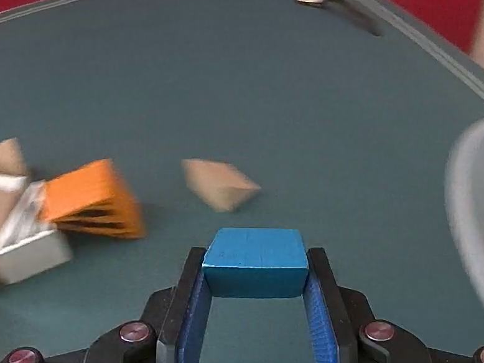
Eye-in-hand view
The horizontal direction the blue block at <256, 261> must move in the image to reach the orange wedge is left.
depth from camera, the blue block at <256, 261> vs the orange wedge: closer
